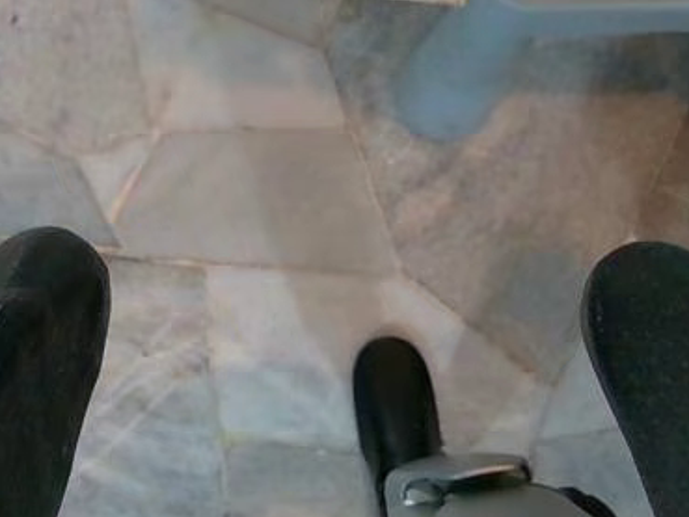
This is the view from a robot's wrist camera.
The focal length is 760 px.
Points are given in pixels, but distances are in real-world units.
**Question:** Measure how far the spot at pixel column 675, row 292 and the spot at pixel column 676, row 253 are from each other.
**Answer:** Going straight from the spot at pixel column 675, row 292 to the spot at pixel column 676, row 253 covers 1.1 cm.

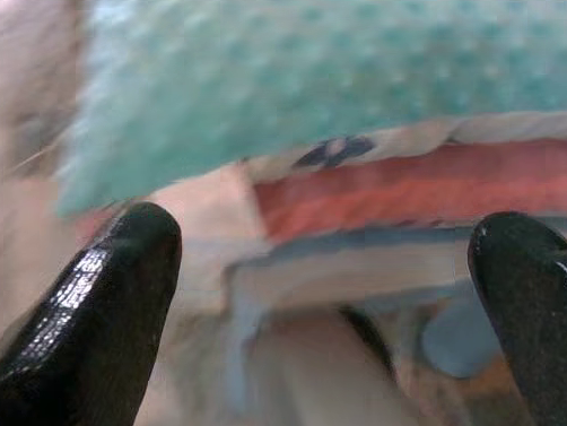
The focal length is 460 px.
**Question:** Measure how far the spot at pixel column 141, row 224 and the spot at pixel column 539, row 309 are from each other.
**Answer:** Going straight from the spot at pixel column 141, row 224 to the spot at pixel column 539, row 309 covers 7.2 cm.

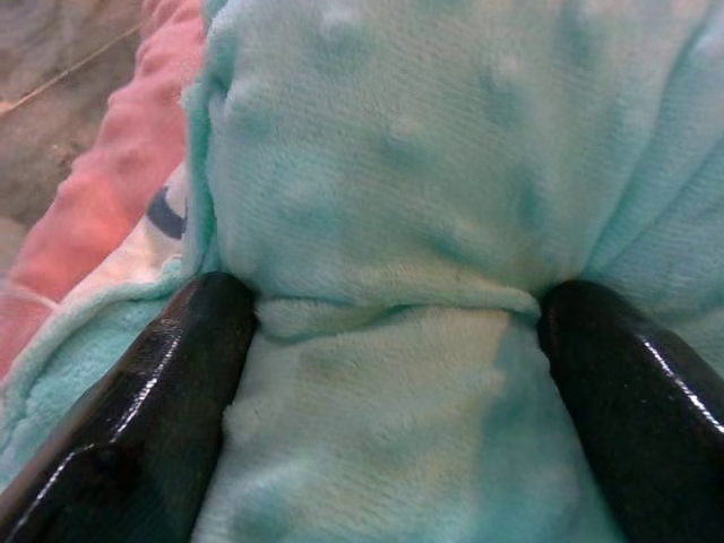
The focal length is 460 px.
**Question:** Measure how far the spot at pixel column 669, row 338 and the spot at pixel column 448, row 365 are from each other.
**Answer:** Going straight from the spot at pixel column 669, row 338 to the spot at pixel column 448, row 365 covers 3.5 cm.

